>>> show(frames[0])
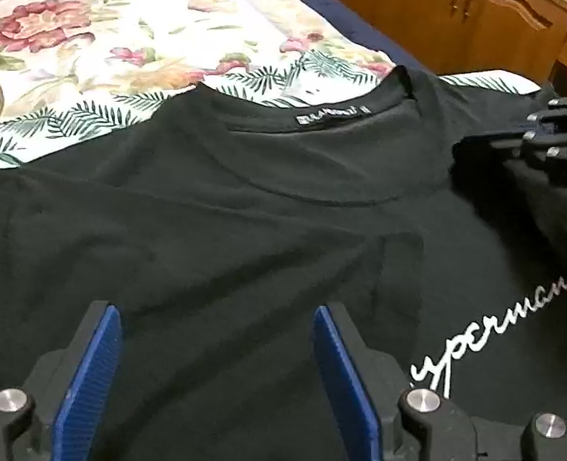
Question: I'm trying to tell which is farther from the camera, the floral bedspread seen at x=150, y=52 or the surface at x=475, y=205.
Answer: The floral bedspread seen at x=150, y=52

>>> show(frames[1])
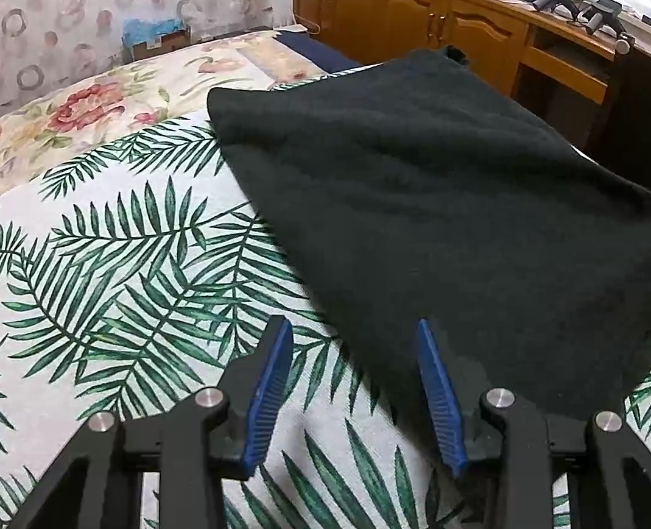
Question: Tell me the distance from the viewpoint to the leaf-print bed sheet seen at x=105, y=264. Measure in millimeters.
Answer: Approximately 201 mm

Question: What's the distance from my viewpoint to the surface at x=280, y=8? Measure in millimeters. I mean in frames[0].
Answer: Approximately 1104 mm

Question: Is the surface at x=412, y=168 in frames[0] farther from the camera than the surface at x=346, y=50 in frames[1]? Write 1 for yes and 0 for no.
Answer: 0

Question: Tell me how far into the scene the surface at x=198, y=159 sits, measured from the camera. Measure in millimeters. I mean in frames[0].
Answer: Approximately 248 mm

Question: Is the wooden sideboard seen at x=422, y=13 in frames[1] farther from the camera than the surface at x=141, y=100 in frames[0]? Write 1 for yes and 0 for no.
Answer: 1

